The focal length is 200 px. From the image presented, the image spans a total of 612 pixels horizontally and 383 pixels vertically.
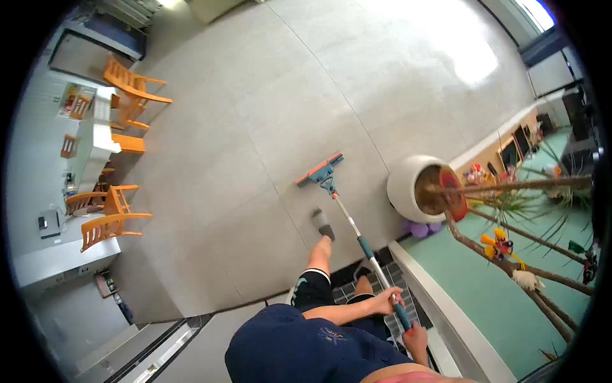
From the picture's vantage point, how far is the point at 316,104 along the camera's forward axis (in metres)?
1.338

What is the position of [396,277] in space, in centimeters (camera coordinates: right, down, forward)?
(73.3, 64.6, 138.6)

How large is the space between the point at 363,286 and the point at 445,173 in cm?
82.6

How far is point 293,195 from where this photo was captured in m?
1.474

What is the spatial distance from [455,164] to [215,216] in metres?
2.002

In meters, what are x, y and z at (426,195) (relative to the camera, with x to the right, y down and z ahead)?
(0.631, -0.012, 0.896)

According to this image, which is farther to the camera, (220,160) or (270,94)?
(220,160)

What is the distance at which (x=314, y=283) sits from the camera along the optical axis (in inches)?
30.69

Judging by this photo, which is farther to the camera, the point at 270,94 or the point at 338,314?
the point at 270,94

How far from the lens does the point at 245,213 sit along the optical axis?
1.570 meters

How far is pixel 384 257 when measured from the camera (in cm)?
221.5

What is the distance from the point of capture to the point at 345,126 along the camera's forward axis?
133.0cm

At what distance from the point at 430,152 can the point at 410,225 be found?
22.04 inches

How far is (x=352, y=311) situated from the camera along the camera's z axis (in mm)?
497

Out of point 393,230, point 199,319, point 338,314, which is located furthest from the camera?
point 199,319

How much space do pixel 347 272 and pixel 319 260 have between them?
2.137ft

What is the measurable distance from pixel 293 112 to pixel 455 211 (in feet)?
4.052

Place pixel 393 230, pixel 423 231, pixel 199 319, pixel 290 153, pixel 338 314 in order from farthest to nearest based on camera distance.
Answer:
pixel 199 319, pixel 290 153, pixel 393 230, pixel 423 231, pixel 338 314

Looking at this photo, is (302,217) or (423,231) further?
(302,217)

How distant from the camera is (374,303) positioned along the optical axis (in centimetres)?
52.6

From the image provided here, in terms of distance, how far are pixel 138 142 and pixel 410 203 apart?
8.817 feet

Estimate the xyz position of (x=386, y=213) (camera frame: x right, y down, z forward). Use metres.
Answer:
(0.568, 0.109, 1.307)

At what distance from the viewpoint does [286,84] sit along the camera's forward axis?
4.383 feet
